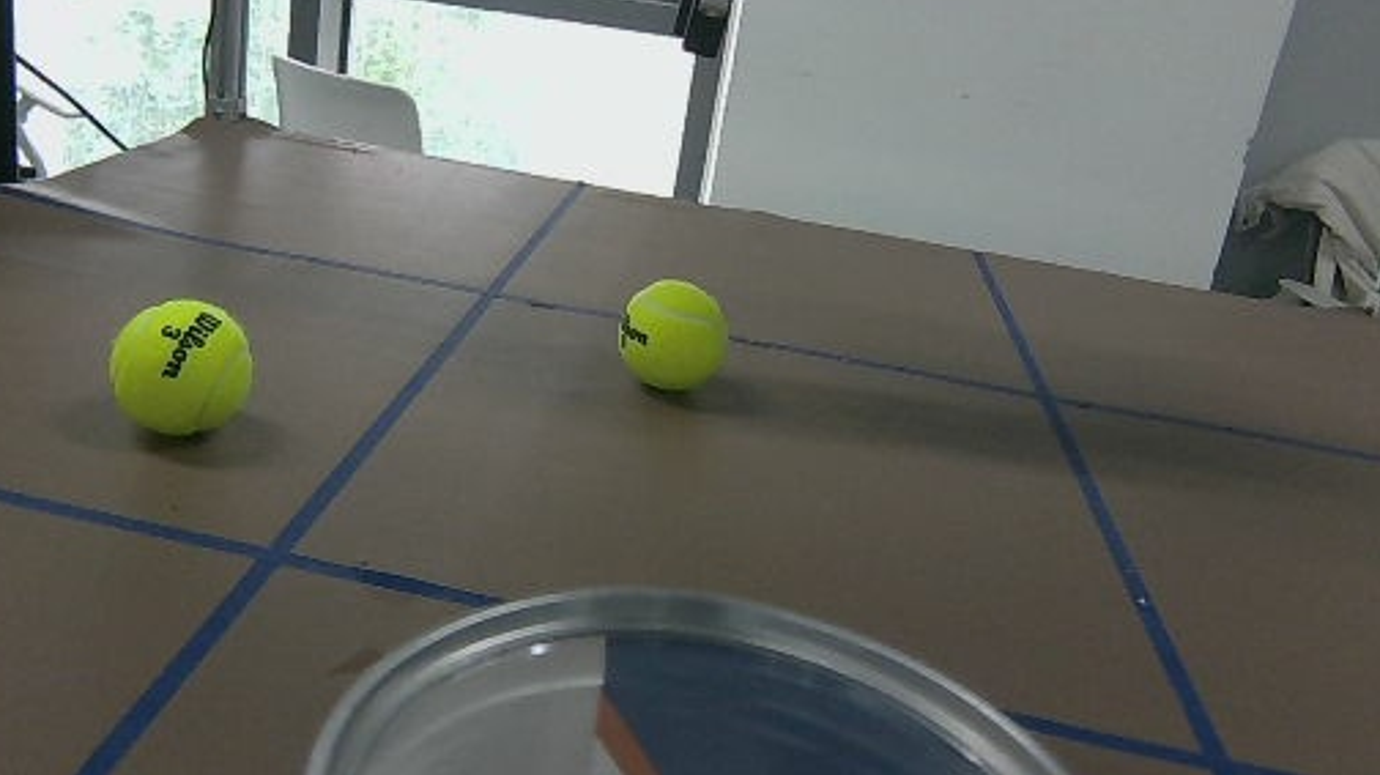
[request] Can you tell whether the ball @ (x=182, y=357) is broader than 1.4 in?
[reply] Yes.
[request] Along the viewing direction, how far away is the ball @ (x=182, y=357)?
[reply] 24.5 in.
